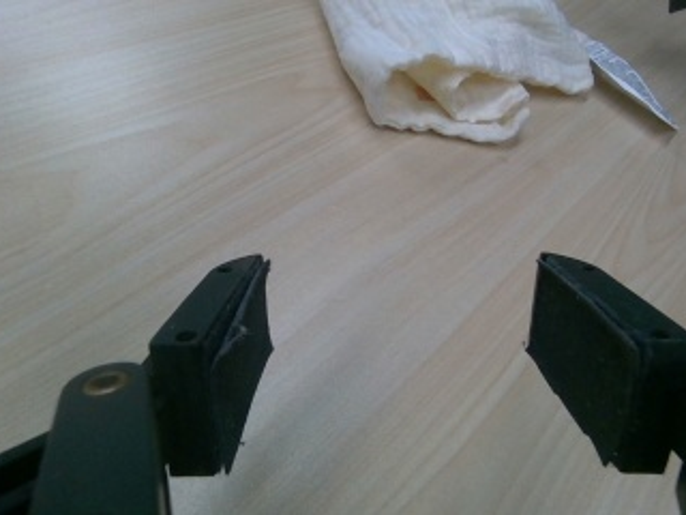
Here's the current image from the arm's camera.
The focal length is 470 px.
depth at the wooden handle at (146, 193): Can't see any wooden handle.
